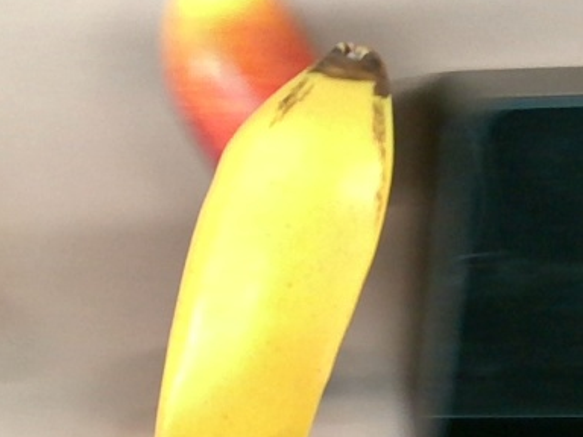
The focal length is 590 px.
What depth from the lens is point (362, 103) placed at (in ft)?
0.368

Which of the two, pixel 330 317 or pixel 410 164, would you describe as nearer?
pixel 330 317

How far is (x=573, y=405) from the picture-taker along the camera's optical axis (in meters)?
0.376

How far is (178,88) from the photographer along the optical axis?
25.3cm

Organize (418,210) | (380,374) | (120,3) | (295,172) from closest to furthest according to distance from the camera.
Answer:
(295,172) < (120,3) < (418,210) < (380,374)

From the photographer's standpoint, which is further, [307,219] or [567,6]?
[567,6]

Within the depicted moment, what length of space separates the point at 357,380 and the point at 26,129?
245 mm

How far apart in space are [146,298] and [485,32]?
23.1 cm

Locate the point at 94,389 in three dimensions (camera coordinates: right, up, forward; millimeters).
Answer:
(-130, -113, 376)

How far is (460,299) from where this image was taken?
13.59 inches

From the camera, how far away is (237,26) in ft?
0.795

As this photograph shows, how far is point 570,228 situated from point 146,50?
0.241 meters

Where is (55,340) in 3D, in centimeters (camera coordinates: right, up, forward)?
(-15.0, -7.7, 36.0)

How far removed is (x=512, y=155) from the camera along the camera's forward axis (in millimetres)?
310

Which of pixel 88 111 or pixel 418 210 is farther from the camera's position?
pixel 418 210

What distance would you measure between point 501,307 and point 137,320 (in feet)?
0.716

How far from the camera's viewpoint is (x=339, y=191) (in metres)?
0.109

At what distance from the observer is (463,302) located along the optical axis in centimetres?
34.6

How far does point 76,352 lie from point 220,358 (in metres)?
0.286

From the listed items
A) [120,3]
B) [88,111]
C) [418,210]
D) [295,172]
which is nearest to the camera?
[295,172]

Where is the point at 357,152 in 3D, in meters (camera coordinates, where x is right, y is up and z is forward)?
(0.012, 0.012, 0.109)

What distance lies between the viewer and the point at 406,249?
334 mm

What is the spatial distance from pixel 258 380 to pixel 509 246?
0.826 feet
